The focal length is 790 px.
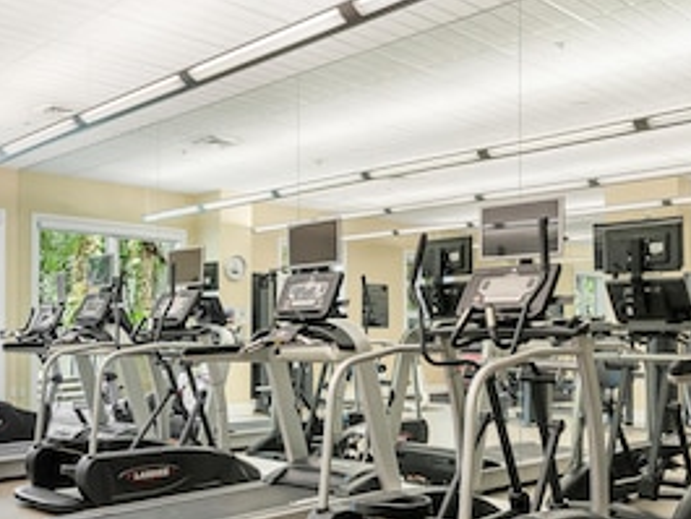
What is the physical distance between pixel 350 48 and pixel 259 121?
182 cm

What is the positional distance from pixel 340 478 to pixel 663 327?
226 cm

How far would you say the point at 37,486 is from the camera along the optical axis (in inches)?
210

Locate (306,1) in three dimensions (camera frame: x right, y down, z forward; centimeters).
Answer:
(-30, -170, 544)

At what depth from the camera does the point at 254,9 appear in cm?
550

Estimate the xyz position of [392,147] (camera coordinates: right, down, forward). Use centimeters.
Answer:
(46, -122, 911)

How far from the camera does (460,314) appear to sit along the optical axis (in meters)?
4.02

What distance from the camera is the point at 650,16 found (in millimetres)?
6121

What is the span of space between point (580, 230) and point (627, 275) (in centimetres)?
374

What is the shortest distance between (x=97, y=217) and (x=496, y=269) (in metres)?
7.38

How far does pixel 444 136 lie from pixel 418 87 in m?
1.55

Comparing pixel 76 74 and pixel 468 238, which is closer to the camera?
pixel 468 238

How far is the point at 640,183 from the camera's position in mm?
8146

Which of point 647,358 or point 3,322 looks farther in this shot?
point 3,322

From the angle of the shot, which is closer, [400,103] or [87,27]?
[87,27]

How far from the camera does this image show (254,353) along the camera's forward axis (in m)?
4.86

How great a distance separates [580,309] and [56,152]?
6297 millimetres

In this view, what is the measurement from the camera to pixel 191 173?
9.71 metres

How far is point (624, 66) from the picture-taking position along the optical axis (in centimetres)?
704

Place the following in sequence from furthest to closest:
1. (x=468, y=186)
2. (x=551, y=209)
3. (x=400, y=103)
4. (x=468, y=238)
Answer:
(x=468, y=186), (x=400, y=103), (x=468, y=238), (x=551, y=209)

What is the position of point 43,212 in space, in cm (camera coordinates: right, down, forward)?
(-397, -61, 990)

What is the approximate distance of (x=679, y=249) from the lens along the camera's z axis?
5367 millimetres

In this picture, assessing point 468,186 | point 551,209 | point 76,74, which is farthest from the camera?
point 468,186
